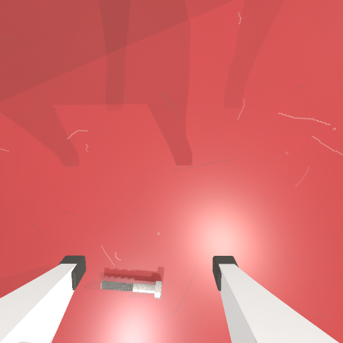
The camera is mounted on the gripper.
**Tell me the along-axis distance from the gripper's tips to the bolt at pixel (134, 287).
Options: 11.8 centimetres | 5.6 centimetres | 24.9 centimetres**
5.6 centimetres

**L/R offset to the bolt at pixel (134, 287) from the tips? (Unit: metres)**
0.014 metres left

